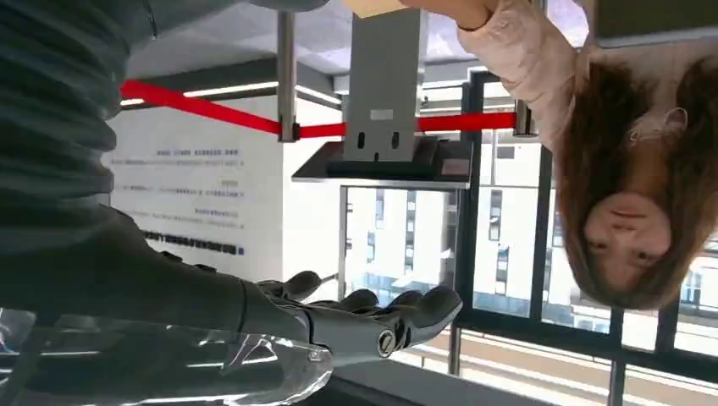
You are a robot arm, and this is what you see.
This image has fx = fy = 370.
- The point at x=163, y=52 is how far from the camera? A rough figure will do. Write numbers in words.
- ten feet
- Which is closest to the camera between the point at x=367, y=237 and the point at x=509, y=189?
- the point at x=509, y=189
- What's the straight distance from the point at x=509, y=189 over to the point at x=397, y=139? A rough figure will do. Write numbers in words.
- nine feet
